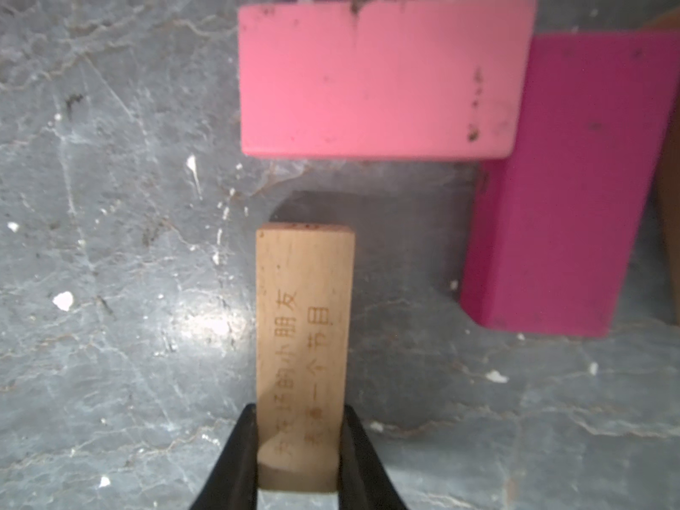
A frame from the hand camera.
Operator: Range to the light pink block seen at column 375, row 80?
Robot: 6.3 centimetres
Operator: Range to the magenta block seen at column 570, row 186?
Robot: 7.0 centimetres
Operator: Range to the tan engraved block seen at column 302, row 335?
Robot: 7.5 centimetres
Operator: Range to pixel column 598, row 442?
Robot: 10.2 centimetres
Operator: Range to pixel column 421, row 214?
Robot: 8.4 centimetres
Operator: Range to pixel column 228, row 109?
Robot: 7.6 centimetres
